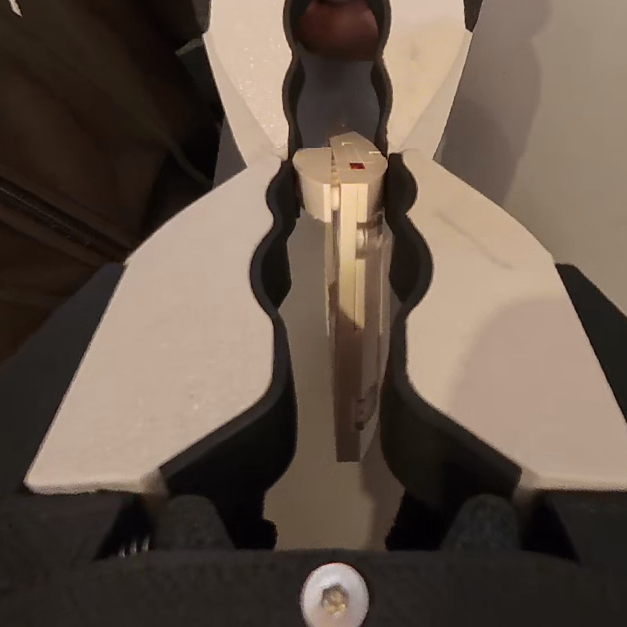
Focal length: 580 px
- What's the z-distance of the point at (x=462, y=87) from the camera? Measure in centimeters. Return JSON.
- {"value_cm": 27.8}
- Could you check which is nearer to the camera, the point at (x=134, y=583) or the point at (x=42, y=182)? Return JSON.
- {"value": "point at (x=134, y=583)"}
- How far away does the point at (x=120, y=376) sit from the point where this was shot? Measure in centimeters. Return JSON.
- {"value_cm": 8.0}
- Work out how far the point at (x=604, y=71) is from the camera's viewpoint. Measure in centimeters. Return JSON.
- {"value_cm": 24.0}
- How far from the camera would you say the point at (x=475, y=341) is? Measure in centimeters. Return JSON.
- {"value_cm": 8.1}
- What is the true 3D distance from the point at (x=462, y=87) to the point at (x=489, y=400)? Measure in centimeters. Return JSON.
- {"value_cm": 24.7}
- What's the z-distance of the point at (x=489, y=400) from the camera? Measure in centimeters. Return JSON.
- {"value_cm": 7.4}
